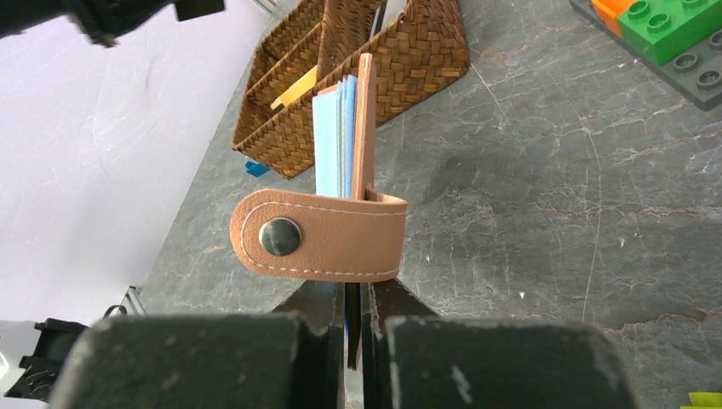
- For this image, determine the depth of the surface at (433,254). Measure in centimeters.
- Around 26.4 cm
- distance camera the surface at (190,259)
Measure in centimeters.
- Around 59.4 cm
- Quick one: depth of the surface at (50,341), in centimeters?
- Around 43.7 cm
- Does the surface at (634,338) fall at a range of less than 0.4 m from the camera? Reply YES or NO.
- YES
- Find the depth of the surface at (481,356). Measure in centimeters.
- Around 3.2 cm
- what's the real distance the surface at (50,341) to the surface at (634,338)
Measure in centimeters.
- Around 57.4 cm
